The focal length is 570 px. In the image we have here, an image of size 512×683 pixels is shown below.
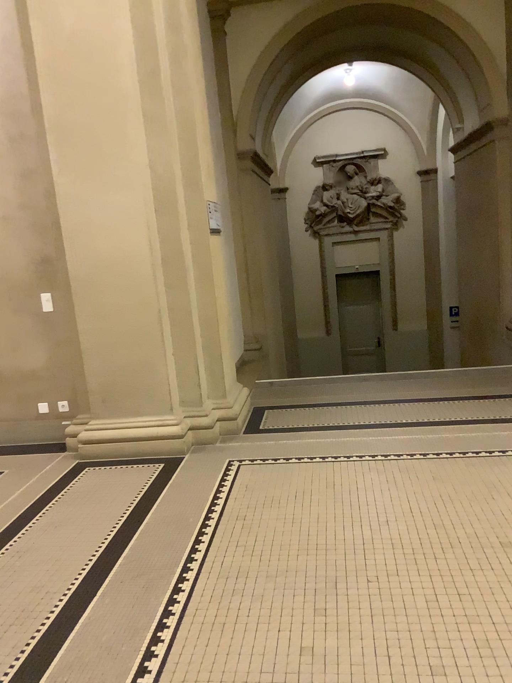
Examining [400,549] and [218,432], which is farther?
[218,432]

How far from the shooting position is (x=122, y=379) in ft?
13.7

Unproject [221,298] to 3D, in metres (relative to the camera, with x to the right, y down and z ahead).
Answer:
(-0.28, -0.29, 4.73)

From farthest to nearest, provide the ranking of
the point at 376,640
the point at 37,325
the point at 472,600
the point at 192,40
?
the point at 37,325, the point at 192,40, the point at 472,600, the point at 376,640

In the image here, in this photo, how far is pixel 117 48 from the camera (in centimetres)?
385

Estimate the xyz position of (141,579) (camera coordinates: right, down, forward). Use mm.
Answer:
(-518, 1118, 2586)

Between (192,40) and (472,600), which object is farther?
(192,40)

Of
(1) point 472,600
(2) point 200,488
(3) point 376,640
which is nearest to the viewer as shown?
(3) point 376,640

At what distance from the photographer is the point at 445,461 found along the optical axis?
3561 mm

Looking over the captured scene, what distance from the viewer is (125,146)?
12.8 ft

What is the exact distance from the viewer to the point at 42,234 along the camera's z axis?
4.44 meters

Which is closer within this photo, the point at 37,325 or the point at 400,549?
the point at 400,549

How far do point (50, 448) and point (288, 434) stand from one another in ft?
6.42

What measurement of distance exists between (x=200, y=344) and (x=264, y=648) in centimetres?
262

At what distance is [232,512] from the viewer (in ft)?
10.3

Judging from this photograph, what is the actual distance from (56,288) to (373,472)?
2768 mm

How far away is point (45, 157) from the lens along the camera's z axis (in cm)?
418

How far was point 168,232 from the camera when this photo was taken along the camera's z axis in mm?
4148

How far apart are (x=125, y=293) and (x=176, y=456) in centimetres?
123

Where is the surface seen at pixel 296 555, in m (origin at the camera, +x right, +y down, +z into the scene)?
(0.19, 1.04, 2.67)

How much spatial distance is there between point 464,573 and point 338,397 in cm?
261

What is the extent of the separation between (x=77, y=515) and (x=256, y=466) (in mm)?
1162

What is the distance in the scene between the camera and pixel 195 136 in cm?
428
